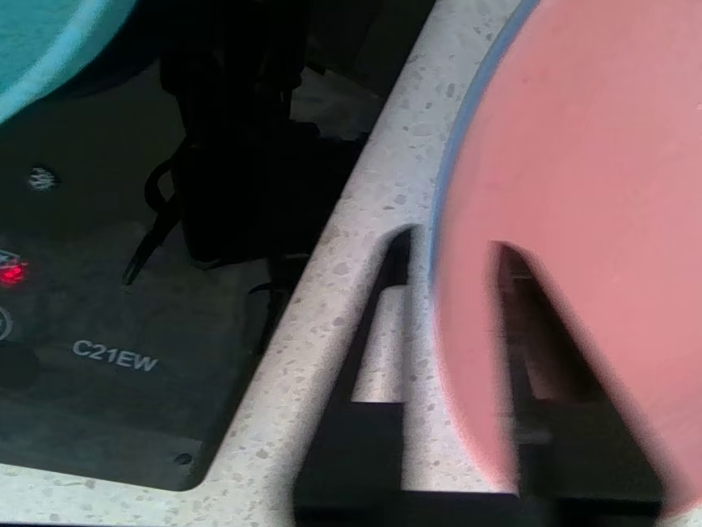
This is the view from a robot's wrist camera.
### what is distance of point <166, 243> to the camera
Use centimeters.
14.9 cm

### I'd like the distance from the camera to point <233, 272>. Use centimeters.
15.6 cm

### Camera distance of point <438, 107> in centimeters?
15.1 cm

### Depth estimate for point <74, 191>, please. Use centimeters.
13.9 cm

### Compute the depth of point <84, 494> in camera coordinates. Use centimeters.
17.5 cm

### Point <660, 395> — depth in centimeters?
17.8 cm

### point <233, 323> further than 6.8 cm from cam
yes

